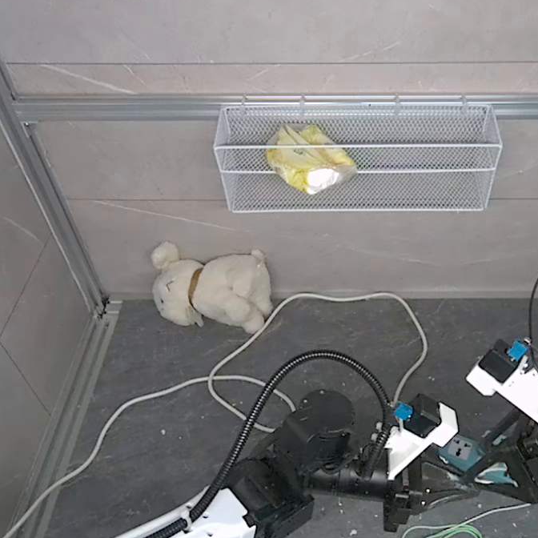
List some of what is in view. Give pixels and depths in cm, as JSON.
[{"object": "yellow packet in basket", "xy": [303, 154], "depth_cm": 87.1}, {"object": "white plush teddy bear", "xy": [232, 288], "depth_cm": 111.2}]
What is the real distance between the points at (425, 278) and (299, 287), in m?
0.27
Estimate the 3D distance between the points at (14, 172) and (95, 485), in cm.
54.5
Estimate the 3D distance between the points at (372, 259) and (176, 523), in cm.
79.3
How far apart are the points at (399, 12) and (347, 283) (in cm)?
53.6
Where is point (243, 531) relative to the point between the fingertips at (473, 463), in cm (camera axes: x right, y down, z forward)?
-23.2, 4.1, -10.2
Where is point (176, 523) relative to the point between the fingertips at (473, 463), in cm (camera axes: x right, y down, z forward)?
-28.7, 2.7, -12.2
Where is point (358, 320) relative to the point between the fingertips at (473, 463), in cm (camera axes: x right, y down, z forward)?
-11.3, -18.1, 56.0
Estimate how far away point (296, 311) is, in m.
1.21
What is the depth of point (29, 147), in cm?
97.5
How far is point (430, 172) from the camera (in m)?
0.90
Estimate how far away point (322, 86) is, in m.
0.93
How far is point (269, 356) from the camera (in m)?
1.14
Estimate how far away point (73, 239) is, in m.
1.14
